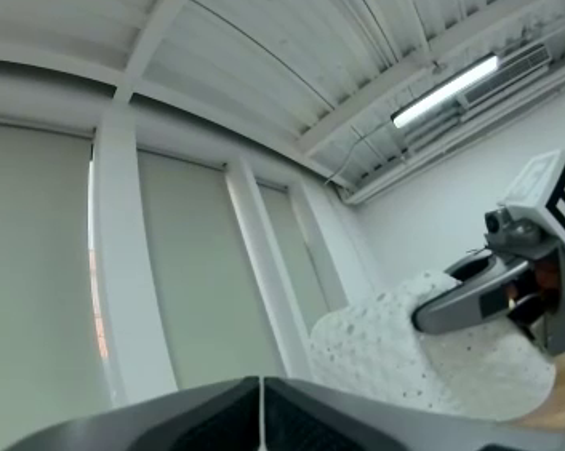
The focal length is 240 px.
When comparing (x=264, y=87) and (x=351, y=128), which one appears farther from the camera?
(x=351, y=128)

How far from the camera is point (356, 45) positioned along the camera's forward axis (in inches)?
59.81

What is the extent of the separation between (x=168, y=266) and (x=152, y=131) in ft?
2.92

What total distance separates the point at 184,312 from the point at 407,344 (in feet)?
4.12

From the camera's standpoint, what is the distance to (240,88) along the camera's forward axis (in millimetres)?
1622

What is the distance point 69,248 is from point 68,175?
47.7cm

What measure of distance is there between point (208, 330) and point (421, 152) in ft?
9.42

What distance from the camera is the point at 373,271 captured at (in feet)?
10.46

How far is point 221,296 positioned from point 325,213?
185.2 cm

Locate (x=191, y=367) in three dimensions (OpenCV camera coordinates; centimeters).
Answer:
(-46.4, 71.8, 104.6)

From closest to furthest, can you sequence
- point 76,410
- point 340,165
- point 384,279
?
point 76,410 → point 340,165 → point 384,279

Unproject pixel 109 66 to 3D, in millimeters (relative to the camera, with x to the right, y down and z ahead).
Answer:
(-939, -935, 1069)

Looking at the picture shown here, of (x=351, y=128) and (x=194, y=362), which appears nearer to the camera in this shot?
(x=194, y=362)

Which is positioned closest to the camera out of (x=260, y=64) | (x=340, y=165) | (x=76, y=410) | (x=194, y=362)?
(x=76, y=410)

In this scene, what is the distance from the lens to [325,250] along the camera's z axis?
2.54 meters

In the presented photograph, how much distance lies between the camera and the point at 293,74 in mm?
1638

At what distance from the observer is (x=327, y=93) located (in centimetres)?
186.7

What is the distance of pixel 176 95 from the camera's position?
1.43 metres

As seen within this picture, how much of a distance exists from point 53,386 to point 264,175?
7.168ft

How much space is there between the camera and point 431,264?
298.0 centimetres

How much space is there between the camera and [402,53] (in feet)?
5.72

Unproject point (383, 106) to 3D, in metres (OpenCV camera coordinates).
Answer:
(0.916, -1.100, 2.069)
